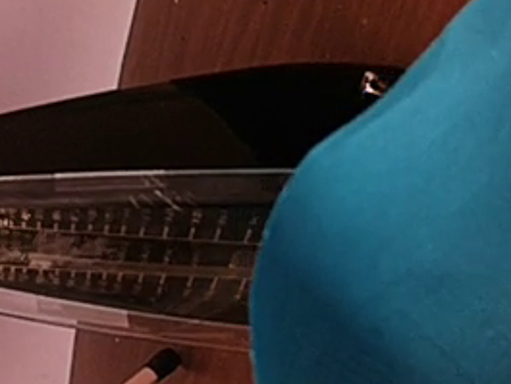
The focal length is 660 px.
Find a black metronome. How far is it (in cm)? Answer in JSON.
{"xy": [107, 211], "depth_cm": 17.7}
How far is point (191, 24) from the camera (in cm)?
47.8
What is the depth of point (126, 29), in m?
0.611
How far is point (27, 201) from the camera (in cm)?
16.9
